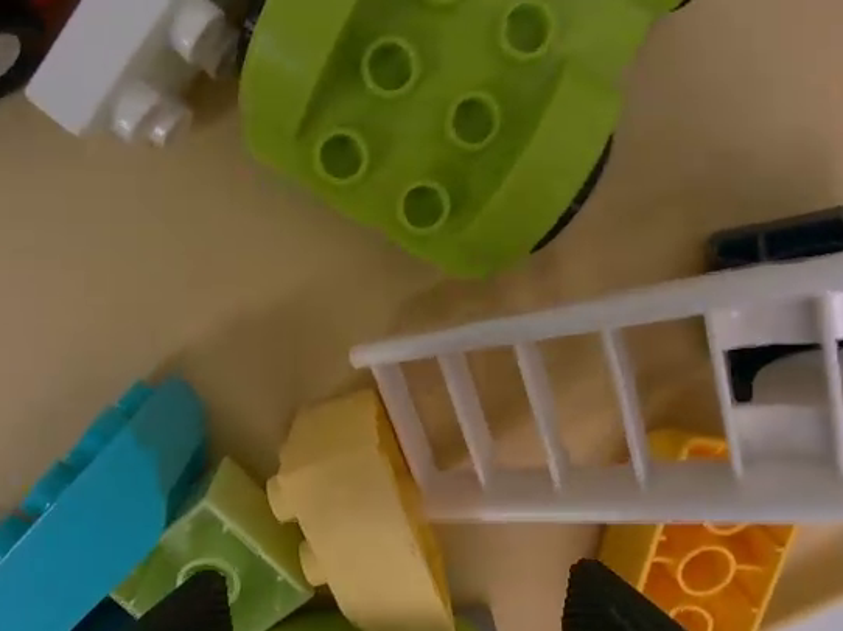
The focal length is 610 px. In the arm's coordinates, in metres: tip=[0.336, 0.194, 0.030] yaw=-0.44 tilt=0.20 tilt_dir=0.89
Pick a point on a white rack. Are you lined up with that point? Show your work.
White rack: pixel (806, 435)
Going straight down, the gripper lands at: (392, 515)
Error right in the picture ≈ 0.072 m
Error up in the picture ≈ 0.022 m
Picture right, in the arm's axes = (cos(yaw), sin(yaw)) = (cos(-0.44), sin(-0.44)) = (0.905, -0.426)
Picture up, in the arm's axes = (-sin(yaw), cos(yaw)) = (0.426, 0.905)
Move = error right × picture right + error up × picture up = 0.072 × (0.905, -0.426) + 0.022 × (0.426, 0.905) = (0.075, -0.011) m
Target = tip + move = (0.336, 0.194) + (0.075, -0.011) = (0.411, 0.183) m
Length of the move = √(0.075² + (-0.011)²) = 0.076 m
Lined up (within 0.02 m)? 0.076 ≥ 0.02, so no
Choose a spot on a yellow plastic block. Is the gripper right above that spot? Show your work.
Yellow plastic block: pixel (342, 482)
Going straight down, the gripper lands at: (392, 515)
Error right in the picture ≈ -0.010 m
Error up in the picture ≈ 0.007 m
Picture right, in the arm's axes = (cos(yaw), sin(yaw)) = (cos(-0.44), sin(-0.44)) = (0.905, -0.426)
Picture up, in the arm's axes = (-sin(yaw), cos(yaw)) = (0.426, 0.905)
Move = error right × picture right + error up × picture up = -0.010 × (0.905, -0.426) + 0.007 × (0.426, 0.905) = (-0.006, 0.011) m
Target = tip + move = (0.336, 0.194) + (-0.006, 0.011) = (0.330, 0.205) m
Length of the move = √((-0.006)² + 0.011²) = 0.013 m
Lined up (within 0.02 m)? 0.013 < 0.02, so yes
